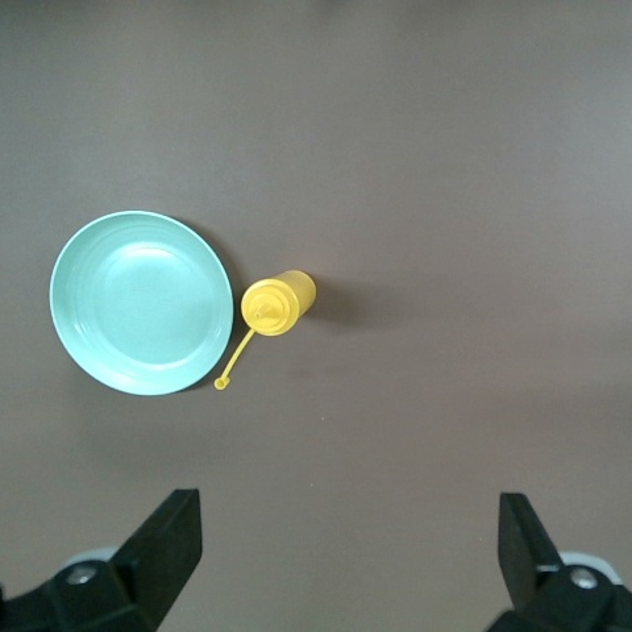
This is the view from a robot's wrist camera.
<question>In this picture, how far from the camera is the yellow mustard bottle near (277, 303), in inches?</question>
<answer>~16.2 inches.</answer>
<question>Which way should the end effector shift to line up with the yellow mustard bottle near (277, 303), left or right?</question>
<answer>Left.</answer>
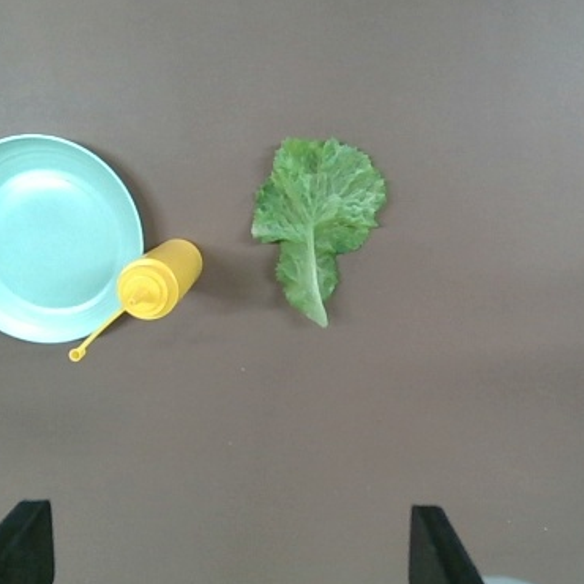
<question>In this picture, how far from the camera is the yellow squeeze bottle near (160, 283), in inches?</question>
<answer>~17.9 inches.</answer>
<question>Which way should the end effector shift to line up with the lettuce leaf near (319, 217), left or right?</question>
<answer>Right.</answer>
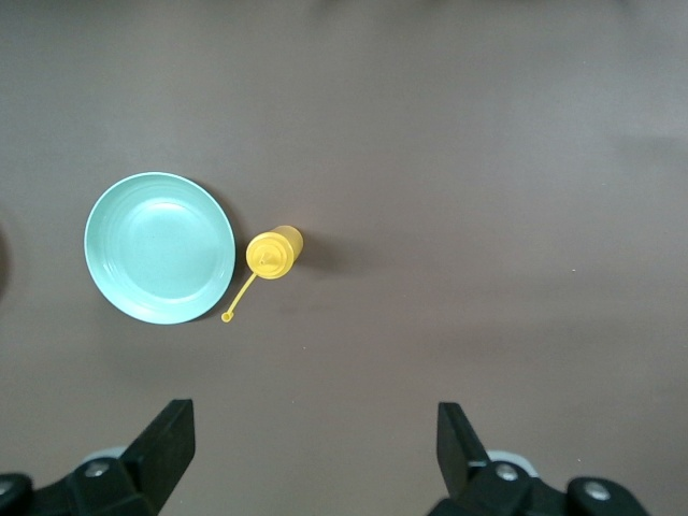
<question>In this picture, how far from the camera is the yellow squeeze bottle near (272, 254), in inches?</question>
<answer>~16.1 inches.</answer>
<question>Which way should the end effector shift to line up with the yellow squeeze bottle near (272, 254), left or right?</question>
<answer>Left.</answer>
